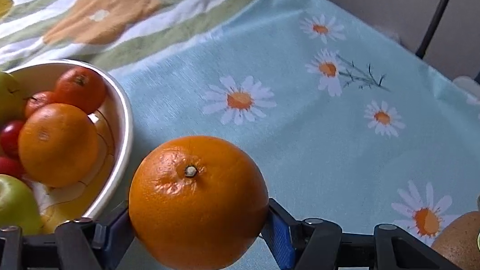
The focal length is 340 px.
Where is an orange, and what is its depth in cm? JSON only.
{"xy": [198, 193], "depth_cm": 11.7}
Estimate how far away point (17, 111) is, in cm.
25.8
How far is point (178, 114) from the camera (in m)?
0.278
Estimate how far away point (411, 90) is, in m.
0.282
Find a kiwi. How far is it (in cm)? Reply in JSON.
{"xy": [473, 242], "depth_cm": 11.8}
